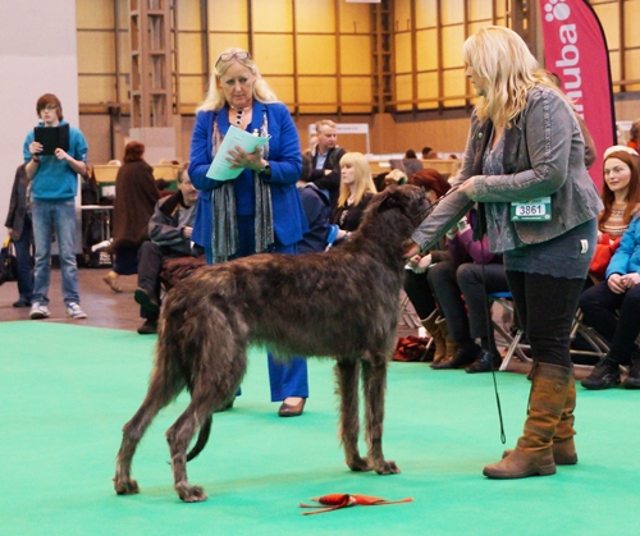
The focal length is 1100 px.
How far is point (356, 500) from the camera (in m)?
3.629
